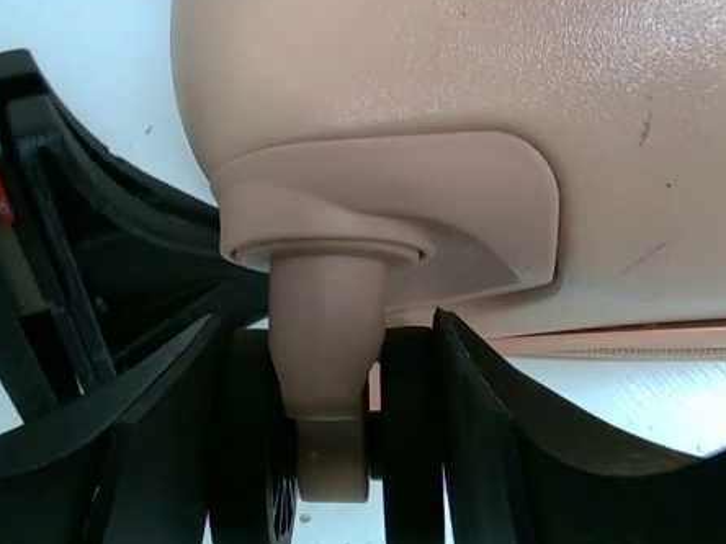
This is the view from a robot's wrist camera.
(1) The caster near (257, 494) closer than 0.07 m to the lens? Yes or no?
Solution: No
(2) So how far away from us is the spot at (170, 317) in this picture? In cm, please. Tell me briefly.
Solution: The camera sees the spot at (170, 317) at a depth of 20.9 cm.
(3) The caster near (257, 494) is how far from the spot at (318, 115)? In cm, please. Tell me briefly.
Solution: The estimated distance from the caster near (257, 494) to the spot at (318, 115) is 7.4 cm.
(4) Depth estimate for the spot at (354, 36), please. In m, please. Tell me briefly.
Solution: The range from the camera to the spot at (354, 36) is 0.112 m.
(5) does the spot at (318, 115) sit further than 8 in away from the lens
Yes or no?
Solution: No
